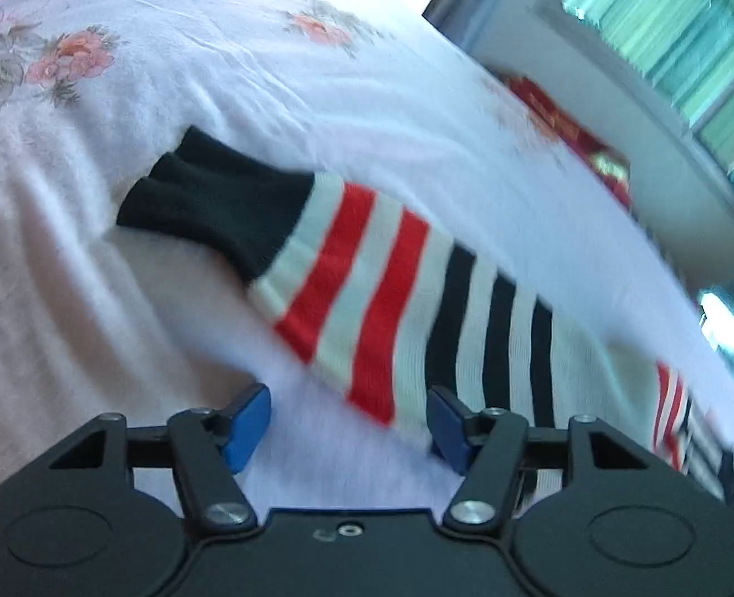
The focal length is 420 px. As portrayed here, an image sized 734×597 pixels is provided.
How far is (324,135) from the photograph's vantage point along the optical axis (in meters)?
0.222

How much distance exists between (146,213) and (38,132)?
0.076m

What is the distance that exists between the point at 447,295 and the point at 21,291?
0.188 metres

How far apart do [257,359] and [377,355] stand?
0.161 feet

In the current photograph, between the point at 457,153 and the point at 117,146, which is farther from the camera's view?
the point at 457,153

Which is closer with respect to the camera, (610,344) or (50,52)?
(50,52)

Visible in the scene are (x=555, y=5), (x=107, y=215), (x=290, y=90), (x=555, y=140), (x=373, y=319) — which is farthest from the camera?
(x=555, y=5)

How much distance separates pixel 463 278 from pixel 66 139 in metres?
0.210

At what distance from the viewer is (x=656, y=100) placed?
4.382 feet

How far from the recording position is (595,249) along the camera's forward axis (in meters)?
0.348

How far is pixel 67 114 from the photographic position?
145 mm

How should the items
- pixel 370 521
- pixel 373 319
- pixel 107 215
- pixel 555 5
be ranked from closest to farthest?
pixel 370 521, pixel 107 215, pixel 373 319, pixel 555 5

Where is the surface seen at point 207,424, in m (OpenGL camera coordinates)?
(-0.039, -0.031, -0.094)

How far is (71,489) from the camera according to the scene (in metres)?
0.055

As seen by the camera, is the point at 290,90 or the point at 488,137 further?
the point at 488,137

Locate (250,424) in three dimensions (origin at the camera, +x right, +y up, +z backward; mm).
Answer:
(-32, -35, -110)

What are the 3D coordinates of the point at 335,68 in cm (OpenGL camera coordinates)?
(-2.2, 16.8, -27.1)

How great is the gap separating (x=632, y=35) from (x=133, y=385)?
7.170 ft

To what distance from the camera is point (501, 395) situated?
0.195m

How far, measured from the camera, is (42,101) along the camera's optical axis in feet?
0.461

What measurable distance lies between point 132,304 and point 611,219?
0.478 meters

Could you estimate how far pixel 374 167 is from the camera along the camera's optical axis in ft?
0.751

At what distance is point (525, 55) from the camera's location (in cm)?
149.7
